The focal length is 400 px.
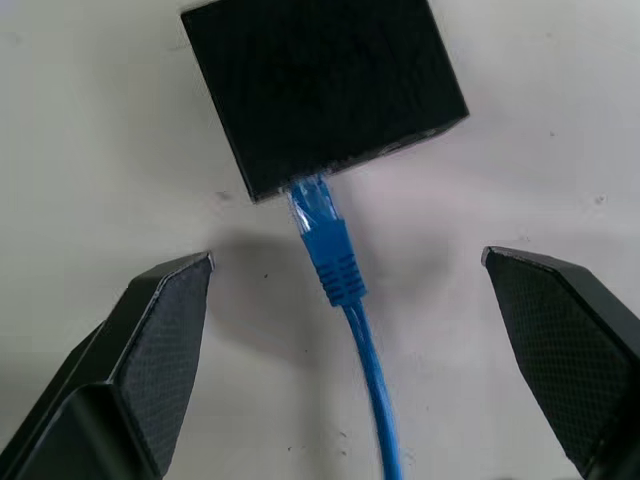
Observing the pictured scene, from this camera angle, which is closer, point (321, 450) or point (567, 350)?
point (567, 350)

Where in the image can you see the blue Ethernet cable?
(340, 269)

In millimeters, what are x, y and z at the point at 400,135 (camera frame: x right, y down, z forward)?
(20, -24, 91)

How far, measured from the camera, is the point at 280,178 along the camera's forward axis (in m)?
0.088

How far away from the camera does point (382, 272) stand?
0.108 m

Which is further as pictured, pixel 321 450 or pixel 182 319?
pixel 321 450

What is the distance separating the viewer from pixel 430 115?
91 millimetres

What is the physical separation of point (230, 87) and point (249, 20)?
1.6 cm

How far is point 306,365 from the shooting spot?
0.106 meters

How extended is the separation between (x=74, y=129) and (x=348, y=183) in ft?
0.238

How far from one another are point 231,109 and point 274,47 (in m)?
0.017

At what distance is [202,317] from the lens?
0.090 metres

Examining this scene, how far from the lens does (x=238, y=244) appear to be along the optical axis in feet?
0.344

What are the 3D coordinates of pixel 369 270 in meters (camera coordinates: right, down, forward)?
(0.015, 0.008, 0.108)

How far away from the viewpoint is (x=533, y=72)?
11.1cm

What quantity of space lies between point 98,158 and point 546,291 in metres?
0.108

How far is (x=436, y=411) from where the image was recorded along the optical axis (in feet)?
0.349
